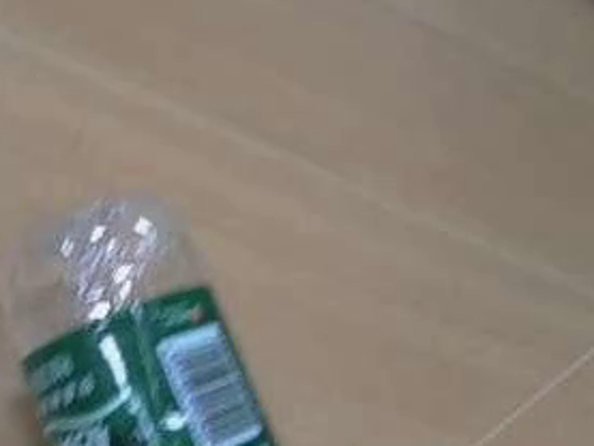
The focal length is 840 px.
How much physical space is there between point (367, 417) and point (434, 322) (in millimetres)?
59

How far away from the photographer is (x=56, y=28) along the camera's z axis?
0.321m

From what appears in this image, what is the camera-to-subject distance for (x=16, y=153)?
11.14 inches

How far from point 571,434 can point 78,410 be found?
22.4 cm

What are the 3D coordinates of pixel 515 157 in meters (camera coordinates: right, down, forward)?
(0.102, -0.030, 0.430)

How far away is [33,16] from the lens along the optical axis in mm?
318

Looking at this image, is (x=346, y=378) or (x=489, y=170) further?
(x=489, y=170)

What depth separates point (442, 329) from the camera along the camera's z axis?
0.346 meters

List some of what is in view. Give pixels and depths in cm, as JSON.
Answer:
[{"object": "plastic bottle", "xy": [146, 397], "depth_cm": 20.0}]

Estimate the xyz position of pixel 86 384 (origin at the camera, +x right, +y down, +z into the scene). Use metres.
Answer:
(-0.052, 0.040, 0.200)

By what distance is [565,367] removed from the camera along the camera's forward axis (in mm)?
370

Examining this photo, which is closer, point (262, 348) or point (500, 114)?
point (262, 348)

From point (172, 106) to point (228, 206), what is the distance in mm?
47

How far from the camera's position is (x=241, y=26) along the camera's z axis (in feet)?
1.238

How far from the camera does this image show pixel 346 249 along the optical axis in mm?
342

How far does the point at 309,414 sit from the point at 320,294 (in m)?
0.050

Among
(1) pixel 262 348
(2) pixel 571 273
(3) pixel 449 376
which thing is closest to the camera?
(1) pixel 262 348

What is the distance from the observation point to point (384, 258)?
35.1cm
